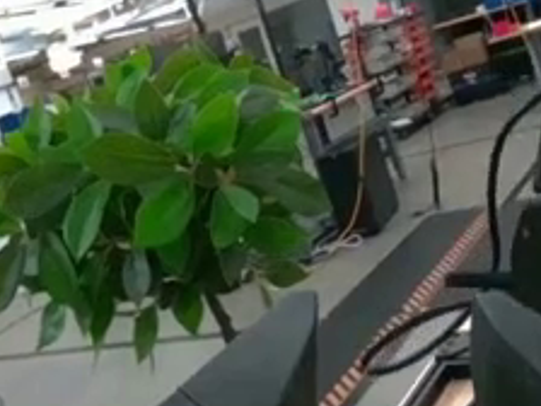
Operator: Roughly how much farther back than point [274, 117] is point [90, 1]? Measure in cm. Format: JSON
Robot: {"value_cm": 522.6}
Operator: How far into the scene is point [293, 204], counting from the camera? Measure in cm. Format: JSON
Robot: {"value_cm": 44.0}
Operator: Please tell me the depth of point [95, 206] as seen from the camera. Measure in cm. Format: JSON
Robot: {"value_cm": 42.0}
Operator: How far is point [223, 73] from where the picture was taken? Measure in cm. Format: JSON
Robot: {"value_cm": 45.3}
